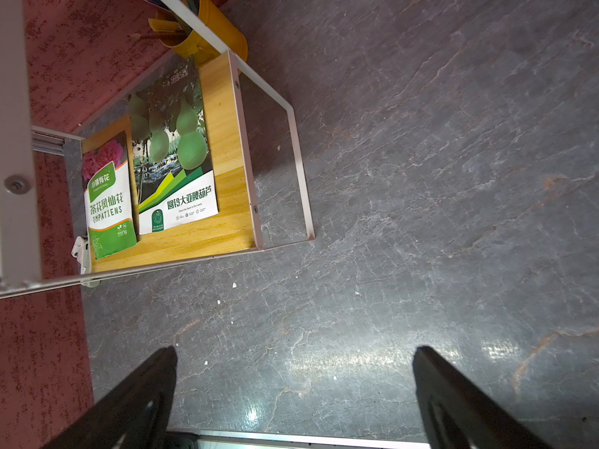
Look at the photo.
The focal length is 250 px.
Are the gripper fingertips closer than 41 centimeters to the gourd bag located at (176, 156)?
Yes.
